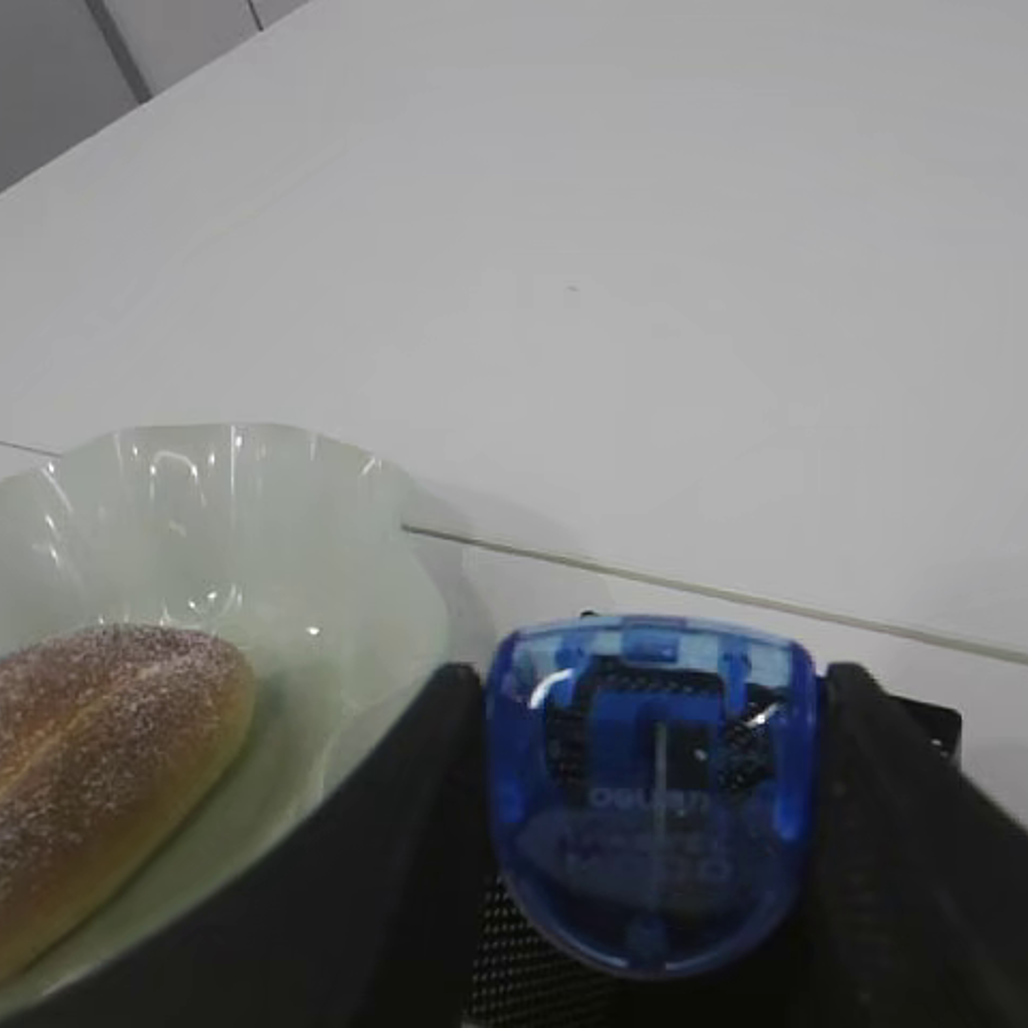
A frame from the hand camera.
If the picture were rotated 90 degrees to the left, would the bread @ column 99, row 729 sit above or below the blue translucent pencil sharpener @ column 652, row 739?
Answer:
below
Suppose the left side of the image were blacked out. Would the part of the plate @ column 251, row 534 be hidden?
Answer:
yes
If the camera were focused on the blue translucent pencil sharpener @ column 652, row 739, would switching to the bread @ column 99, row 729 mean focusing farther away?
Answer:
yes
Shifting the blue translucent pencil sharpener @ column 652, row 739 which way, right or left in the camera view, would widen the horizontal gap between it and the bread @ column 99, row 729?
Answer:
right
